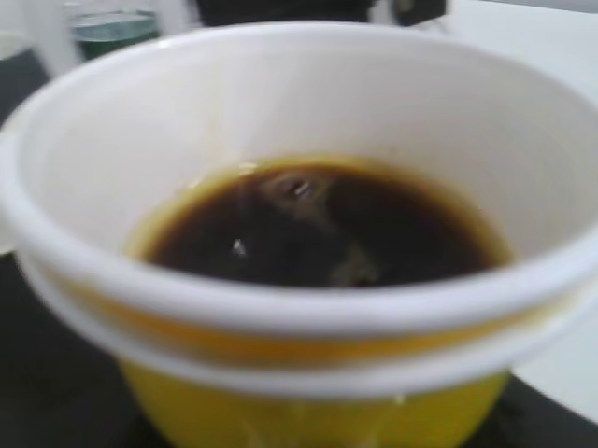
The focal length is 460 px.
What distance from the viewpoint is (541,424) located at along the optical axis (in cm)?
7.0

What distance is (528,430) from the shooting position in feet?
0.219

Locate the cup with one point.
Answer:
(308, 406)

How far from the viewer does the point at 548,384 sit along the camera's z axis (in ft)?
0.548

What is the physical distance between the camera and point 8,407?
0.130m
